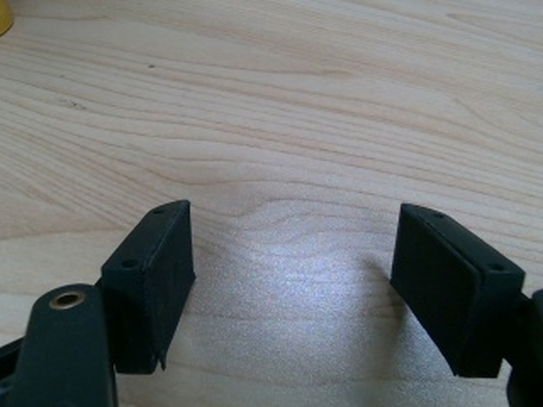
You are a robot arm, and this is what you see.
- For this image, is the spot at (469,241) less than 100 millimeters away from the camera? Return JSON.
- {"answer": true}
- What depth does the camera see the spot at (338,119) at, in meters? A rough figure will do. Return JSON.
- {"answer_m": 0.14}
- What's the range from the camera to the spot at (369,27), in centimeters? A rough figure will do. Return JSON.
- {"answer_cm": 18}
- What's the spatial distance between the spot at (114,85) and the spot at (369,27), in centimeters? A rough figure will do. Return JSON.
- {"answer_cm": 12}
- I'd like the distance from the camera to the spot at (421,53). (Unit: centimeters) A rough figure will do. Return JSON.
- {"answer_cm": 17}
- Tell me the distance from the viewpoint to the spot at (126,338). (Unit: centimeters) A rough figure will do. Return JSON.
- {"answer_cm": 7}
